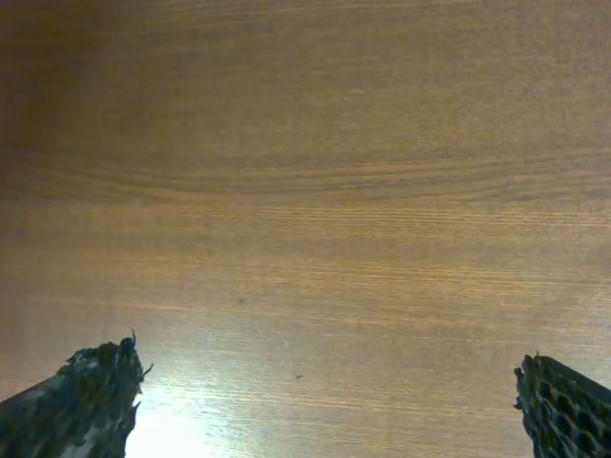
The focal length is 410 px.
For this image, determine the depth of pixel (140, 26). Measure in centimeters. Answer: 42.7 cm
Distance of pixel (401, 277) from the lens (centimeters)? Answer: 33.4 cm
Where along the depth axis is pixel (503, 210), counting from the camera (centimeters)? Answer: 31.5 cm
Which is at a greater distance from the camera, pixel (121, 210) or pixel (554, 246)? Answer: pixel (121, 210)
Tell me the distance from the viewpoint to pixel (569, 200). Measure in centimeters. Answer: 30.2 cm
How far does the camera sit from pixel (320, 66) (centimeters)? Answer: 36.9 cm
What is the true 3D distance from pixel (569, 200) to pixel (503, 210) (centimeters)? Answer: 4.9 cm
